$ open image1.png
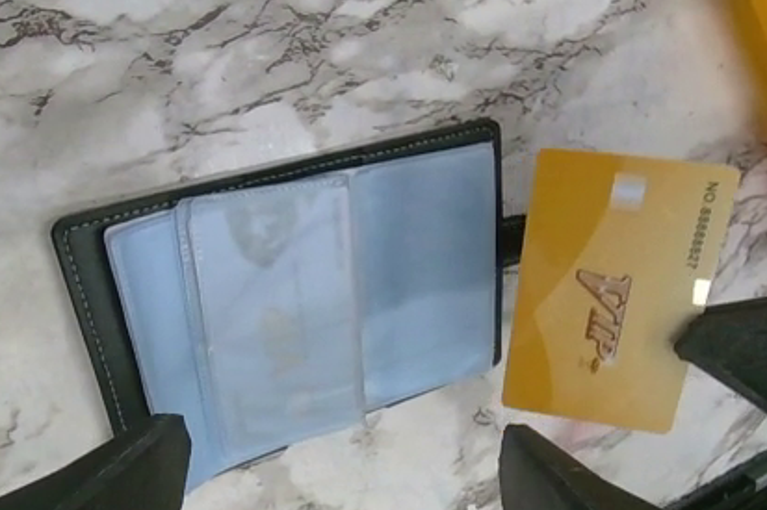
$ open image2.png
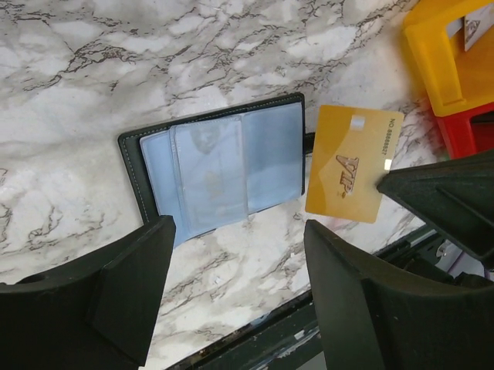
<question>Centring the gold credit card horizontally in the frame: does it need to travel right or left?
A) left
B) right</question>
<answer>A</answer>
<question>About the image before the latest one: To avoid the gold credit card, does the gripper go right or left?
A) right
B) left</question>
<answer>B</answer>
